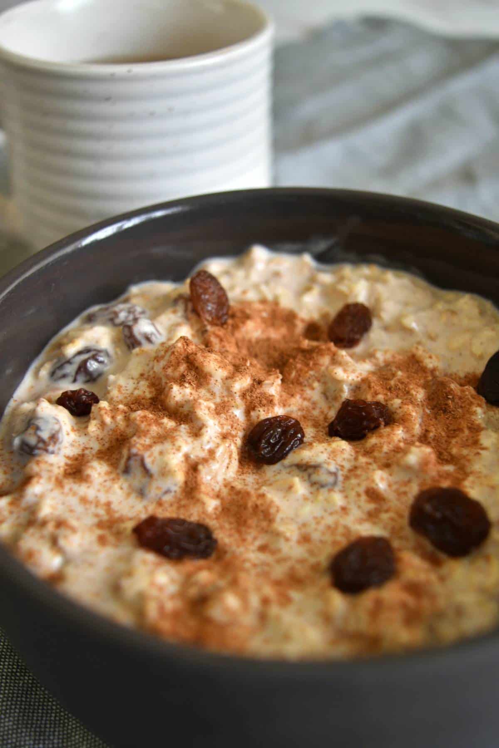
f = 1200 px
the raisin at (x=176, y=538) measured width = 0.8 centimeters
object length the raisin at (x=176, y=538) = 1.6 centimeters
